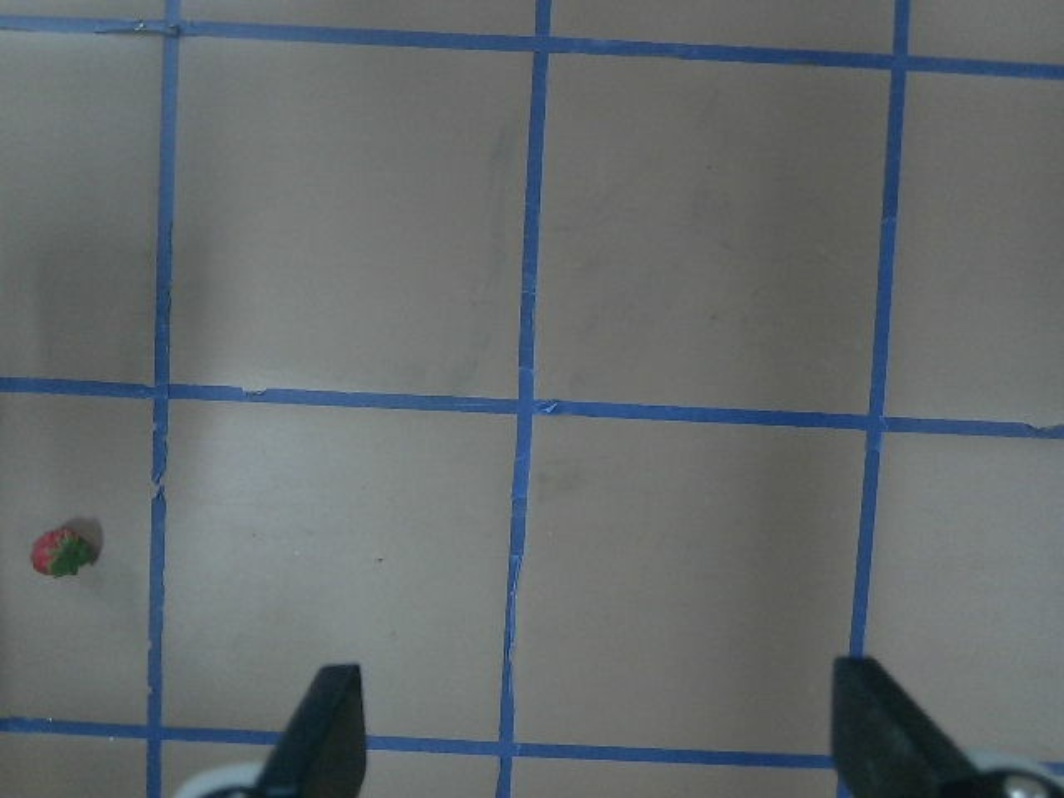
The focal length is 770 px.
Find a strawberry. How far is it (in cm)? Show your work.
Pixel: (60, 549)
Edge pixels: (63, 527), (63, 574)
Size in pixels = 574 - 527 = 47 px
Real size ≈ 3.0 cm
Depth = focal length × real size / size in pixels = 770 × 3.0 / 47 = 49.1 cm
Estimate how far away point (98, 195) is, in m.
0.508
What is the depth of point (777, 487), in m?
0.524
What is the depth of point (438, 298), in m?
0.514
